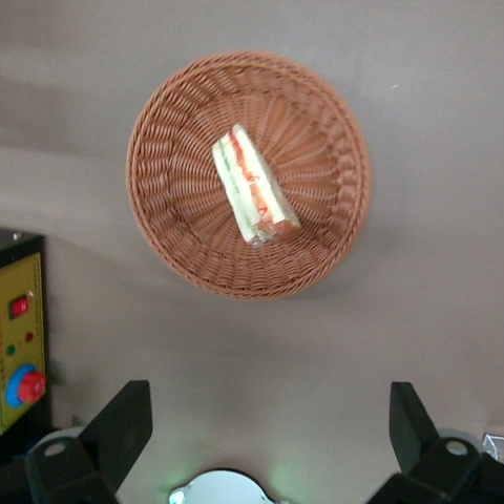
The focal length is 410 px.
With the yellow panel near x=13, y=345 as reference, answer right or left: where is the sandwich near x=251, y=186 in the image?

right

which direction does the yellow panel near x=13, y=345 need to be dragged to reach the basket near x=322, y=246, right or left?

right

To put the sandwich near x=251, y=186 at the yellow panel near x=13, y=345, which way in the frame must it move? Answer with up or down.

down

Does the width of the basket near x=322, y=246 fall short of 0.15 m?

no

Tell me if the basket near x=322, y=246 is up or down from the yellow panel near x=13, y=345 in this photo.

up

